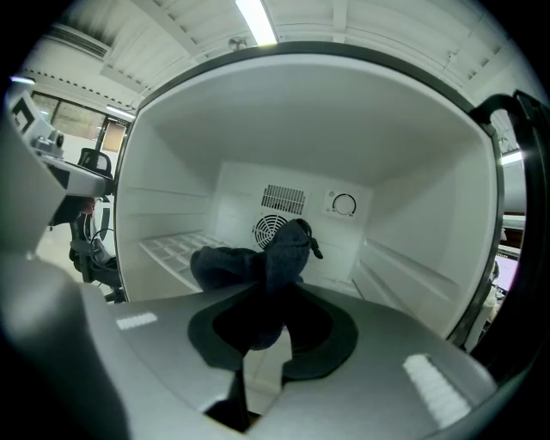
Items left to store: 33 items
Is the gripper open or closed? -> It appears to be partly open.
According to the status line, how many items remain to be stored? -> There are 33 items left to store.
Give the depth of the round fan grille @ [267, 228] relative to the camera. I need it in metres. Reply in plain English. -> The round fan grille @ [267, 228] has a depth from the camera of 0.262m.
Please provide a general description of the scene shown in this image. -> The camera looks into a white, box-like compartment with vents on its back wall and a rack along one side. Dark gripper parts and a dark item occupy the centre foreground. Beyond the compartment, a room with ceiling lights and a dark office chair is visible.
